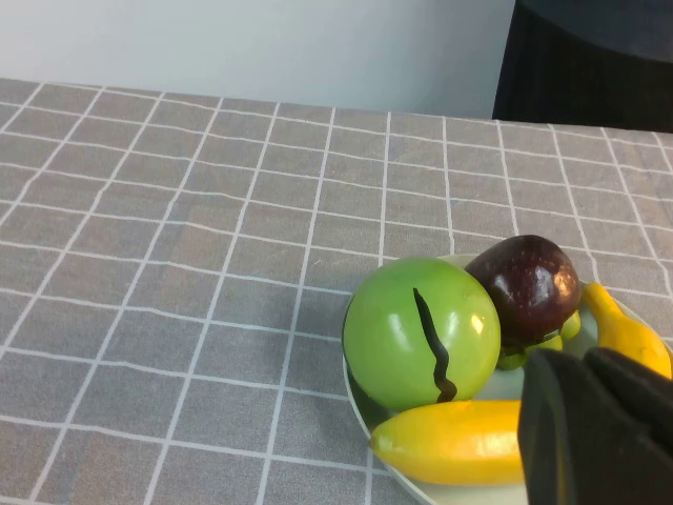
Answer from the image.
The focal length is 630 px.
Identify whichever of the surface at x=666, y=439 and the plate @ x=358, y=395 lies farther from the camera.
The farther one is the plate @ x=358, y=395.
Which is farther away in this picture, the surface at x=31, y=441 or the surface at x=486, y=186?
The surface at x=486, y=186 sits farther back.
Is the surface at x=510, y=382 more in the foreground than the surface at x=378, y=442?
No.
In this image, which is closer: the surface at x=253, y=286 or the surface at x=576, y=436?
The surface at x=576, y=436 is closer to the camera.
